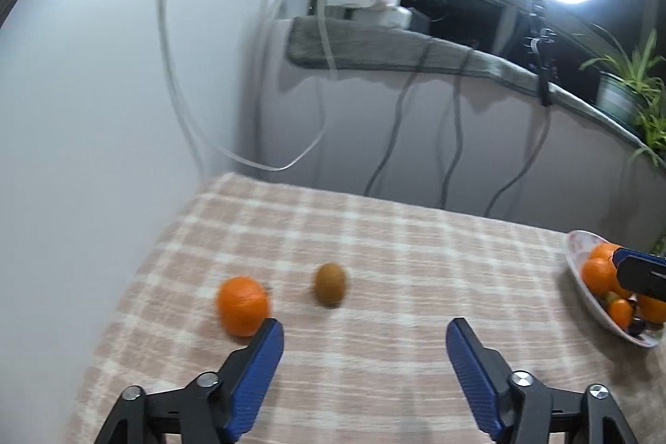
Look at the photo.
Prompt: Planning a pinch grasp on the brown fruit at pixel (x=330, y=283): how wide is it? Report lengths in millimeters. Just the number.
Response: 22

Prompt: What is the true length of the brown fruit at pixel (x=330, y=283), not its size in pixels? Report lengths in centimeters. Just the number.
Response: 3.0

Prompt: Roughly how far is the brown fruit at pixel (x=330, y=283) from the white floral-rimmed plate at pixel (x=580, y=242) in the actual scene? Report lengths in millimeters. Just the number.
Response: 302

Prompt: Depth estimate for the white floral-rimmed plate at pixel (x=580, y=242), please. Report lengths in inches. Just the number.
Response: 10.9

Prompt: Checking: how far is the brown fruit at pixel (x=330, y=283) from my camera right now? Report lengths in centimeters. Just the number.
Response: 18.7

